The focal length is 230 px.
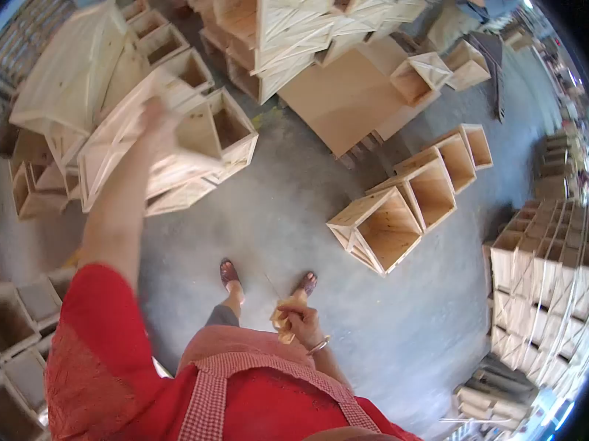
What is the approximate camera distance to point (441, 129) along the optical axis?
127.8 centimetres

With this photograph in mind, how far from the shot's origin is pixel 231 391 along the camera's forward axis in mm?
181

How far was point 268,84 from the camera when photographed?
0.91 meters

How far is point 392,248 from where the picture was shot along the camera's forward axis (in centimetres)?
91.2

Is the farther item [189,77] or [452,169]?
[452,169]

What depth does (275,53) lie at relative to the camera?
0.79 metres

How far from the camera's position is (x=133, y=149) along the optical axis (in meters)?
0.29

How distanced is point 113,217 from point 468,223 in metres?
1.92

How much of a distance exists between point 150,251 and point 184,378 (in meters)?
1.10

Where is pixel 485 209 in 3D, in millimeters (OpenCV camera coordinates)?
(1613, -98, 1394)

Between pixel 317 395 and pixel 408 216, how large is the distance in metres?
0.80

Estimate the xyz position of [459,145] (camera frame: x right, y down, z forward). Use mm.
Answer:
(842, -377, 877)

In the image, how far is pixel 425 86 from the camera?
1.08m

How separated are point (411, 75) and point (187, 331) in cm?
203.1

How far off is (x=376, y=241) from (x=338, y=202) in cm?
30.6

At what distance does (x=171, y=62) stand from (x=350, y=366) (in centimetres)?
204.5

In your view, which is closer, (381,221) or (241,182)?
(381,221)

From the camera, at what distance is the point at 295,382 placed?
228 mm

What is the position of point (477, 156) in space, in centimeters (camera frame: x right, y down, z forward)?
(97.5, -33.4, 86.6)

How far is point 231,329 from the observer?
2.208ft
